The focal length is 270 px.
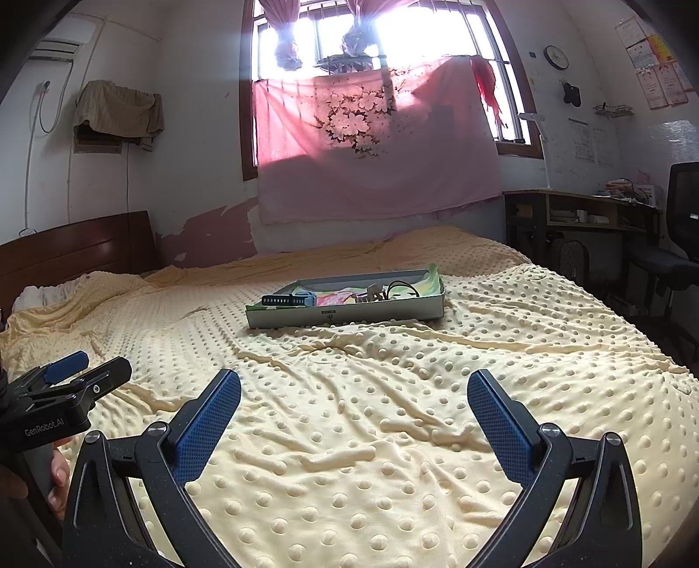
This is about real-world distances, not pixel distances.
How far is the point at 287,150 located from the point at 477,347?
4.717 ft

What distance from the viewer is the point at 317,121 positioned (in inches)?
49.57

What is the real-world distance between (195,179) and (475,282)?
1.747m

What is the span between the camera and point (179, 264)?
1.642m

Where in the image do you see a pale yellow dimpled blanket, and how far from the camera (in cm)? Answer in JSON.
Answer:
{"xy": [371, 437], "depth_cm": 19.8}

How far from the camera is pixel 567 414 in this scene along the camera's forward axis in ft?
0.458

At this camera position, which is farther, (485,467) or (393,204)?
(393,204)

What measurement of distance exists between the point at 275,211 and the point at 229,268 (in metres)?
0.406

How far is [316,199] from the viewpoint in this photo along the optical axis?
1372mm

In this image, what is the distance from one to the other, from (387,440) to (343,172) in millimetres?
1352

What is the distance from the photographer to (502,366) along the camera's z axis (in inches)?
9.05

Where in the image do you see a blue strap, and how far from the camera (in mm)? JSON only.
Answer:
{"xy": [288, 300], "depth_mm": 448}

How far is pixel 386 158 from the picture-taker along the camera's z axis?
125.5 cm

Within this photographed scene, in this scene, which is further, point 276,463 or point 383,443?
point 383,443

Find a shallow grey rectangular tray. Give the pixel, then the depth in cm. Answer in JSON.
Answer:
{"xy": [350, 313], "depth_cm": 41.5}

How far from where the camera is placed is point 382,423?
218 millimetres

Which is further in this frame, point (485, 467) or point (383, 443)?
point (383, 443)

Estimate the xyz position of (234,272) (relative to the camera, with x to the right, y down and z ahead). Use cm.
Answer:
(-60.7, -11.6, 130.0)

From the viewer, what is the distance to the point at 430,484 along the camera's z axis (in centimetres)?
14.4

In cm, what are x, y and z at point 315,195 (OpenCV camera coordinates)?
(-19.5, -53.2, 136.6)

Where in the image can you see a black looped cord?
[400, 289]
